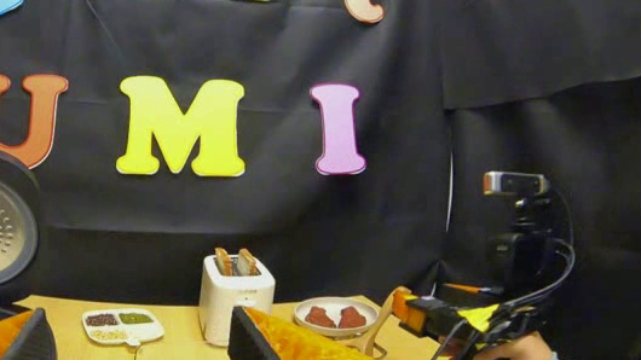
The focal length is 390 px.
Euclidean distance the plate at x=336, y=315 to the spot at x=467, y=146: 790 mm
distance camera to the plate at x=336, y=315: 899 mm
more distant of the small divided dish at x=122, y=326 / the spot at x=467, y=146: the spot at x=467, y=146
nearest pick (the spot at x=200, y=196, the spot at x=408, y=285): the spot at x=200, y=196
distance between the white toaster at x=236, y=297 and the small divided dish at x=122, y=326: 256 mm
the spot at x=427, y=172 to the spot at x=1, y=104 dist: 1357 mm
range offset the spot at x=364, y=74 behind the white toaster at x=236, y=297: 555 mm
the spot at x=427, y=172 vs the spot at x=1, y=104 nearer: the spot at x=1, y=104
